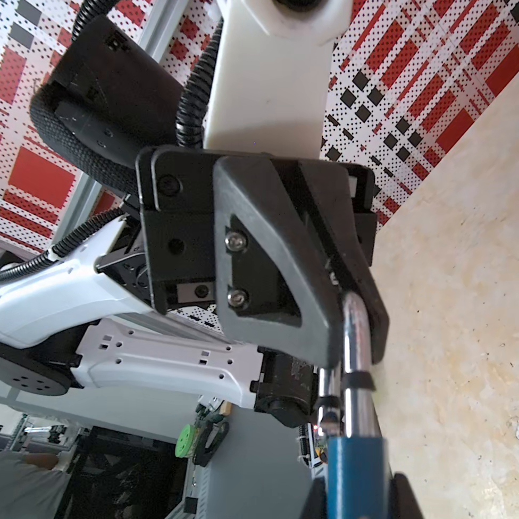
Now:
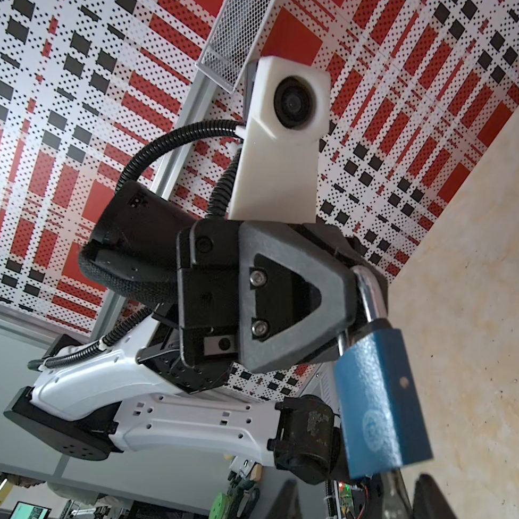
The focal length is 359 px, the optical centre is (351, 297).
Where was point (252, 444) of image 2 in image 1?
[234, 385]
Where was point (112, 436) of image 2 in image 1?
[75, 370]
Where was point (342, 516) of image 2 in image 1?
[315, 455]
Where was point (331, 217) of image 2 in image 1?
[322, 152]
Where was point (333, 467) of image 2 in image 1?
[312, 411]
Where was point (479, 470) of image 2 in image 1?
[458, 426]
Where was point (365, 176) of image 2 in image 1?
[362, 110]
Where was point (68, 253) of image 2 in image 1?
[16, 160]
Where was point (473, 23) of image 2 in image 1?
out of view
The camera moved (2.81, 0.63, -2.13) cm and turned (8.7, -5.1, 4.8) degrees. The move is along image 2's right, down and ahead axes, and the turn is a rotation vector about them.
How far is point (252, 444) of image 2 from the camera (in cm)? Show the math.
In image 1: (234, 385)
Lens distortion: small, but non-square pixels can throw off triangulation
Depth by eye: about 42.7 cm
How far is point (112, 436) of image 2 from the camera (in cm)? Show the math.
In image 1: (75, 370)
Lens distortion: small, but non-square pixels can throw off triangulation
Depth by eye: about 42.0 cm
